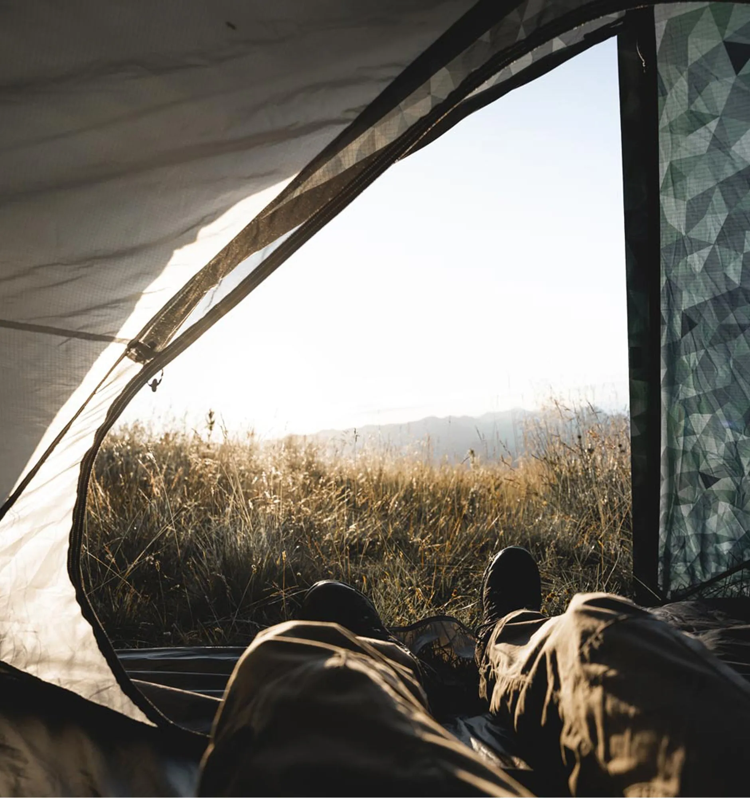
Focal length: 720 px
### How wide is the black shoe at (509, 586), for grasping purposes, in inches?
approx. 4.3 inches

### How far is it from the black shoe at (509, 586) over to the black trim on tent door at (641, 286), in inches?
approx. 23.2 inches

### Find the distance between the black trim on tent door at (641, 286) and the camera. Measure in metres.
approx. 1.307 metres

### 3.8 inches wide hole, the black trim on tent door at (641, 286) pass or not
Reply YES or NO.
YES

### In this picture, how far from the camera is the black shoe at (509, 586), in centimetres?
approx. 119.3 centimetres

